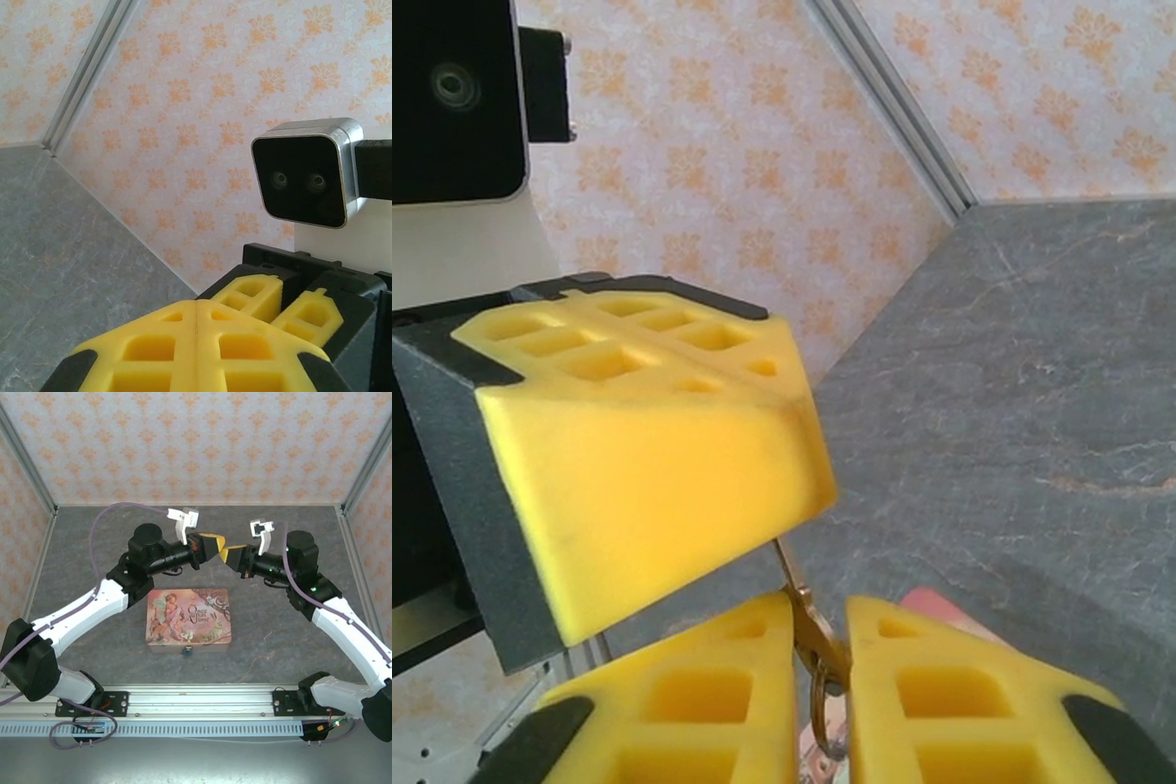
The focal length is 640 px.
Pick the farther one: pixel x=691, y=177 or pixel x=790, y=525.
Pixel x=691, y=177 is the farther one.
The key seen at x=807, y=618 vs pixel x=453, y=207: is the first one farther from the camera?
Nope.
What's the range from the camera to pixel x=1053, y=358? Report lengths in millimetres.
The depth is 550 mm.
Checking: how far is pixel x=1067, y=477 from my camera right now? Report lengths in millimetres.
Its depth is about 461 mm.
Estimate depth: pixel x=647, y=654. Report lengths in millimetres.
It's about 74 mm away.
what depth is pixel x=587, y=598 at
Report lengths in millimetres.
It's about 78 mm away.
How far off is pixel x=453, y=207 from the key seen at x=807, y=618? Report lengths in millimetres.
About 108 mm apart.
